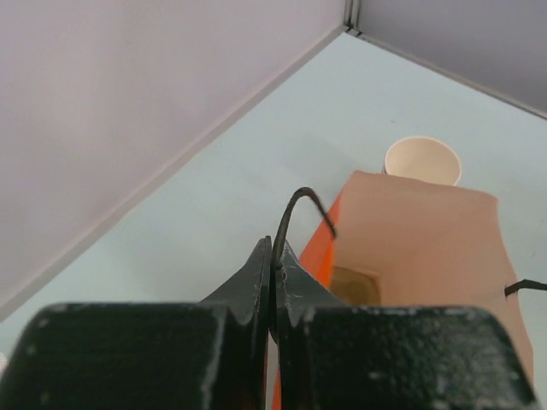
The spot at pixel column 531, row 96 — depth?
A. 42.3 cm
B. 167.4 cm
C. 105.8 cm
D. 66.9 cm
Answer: D
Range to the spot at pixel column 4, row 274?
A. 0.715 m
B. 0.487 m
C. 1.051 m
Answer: B
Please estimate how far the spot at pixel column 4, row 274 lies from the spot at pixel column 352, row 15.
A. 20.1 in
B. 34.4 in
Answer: B
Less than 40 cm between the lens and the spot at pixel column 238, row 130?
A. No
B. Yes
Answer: A
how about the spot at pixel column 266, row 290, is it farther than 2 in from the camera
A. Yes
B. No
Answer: A
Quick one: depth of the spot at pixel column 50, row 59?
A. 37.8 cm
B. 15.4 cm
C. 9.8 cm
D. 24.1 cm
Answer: A
